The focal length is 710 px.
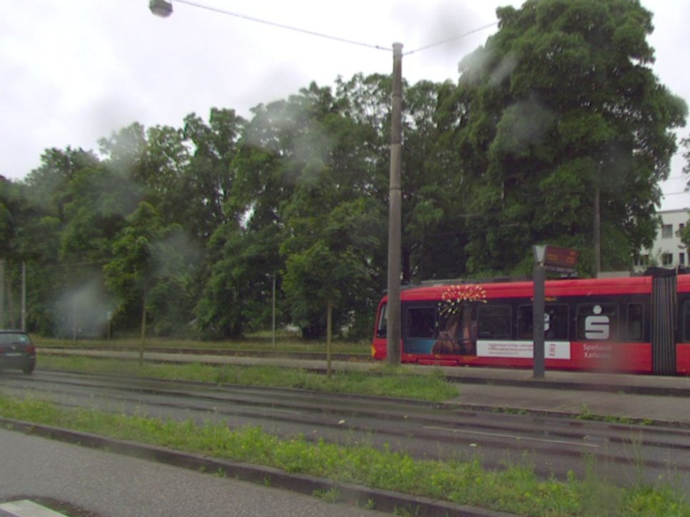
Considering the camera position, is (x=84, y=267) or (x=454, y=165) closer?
(x=454, y=165)

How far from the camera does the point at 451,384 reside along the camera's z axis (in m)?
16.6

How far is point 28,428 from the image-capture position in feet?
33.9

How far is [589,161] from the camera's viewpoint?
32395 millimetres

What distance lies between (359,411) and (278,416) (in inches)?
73.8

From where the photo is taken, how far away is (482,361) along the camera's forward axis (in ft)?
84.5

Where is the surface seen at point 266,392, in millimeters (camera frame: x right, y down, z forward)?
(-2099, 3544, 19497)

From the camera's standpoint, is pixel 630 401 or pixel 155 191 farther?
pixel 155 191

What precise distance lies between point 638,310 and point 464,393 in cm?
824

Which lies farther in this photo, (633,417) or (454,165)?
(454,165)

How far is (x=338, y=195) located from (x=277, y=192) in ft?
106

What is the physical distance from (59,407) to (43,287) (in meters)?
60.7

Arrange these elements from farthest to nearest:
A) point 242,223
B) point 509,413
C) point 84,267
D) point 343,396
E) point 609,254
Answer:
1. point 84,267
2. point 242,223
3. point 609,254
4. point 343,396
5. point 509,413

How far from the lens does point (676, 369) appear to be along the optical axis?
20.7m

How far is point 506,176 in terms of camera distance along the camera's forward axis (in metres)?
34.8

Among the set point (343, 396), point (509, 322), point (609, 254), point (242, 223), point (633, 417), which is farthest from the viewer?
point (242, 223)

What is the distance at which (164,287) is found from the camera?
83.5ft

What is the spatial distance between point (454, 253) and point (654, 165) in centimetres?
1396

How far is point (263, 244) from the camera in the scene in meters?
47.9

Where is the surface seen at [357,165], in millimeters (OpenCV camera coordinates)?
(852, -5283, 42518)

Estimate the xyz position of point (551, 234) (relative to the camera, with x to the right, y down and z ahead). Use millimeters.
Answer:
(10357, -1153, 34971)

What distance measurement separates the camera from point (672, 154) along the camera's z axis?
3477 centimetres

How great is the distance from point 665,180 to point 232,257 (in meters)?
27.0
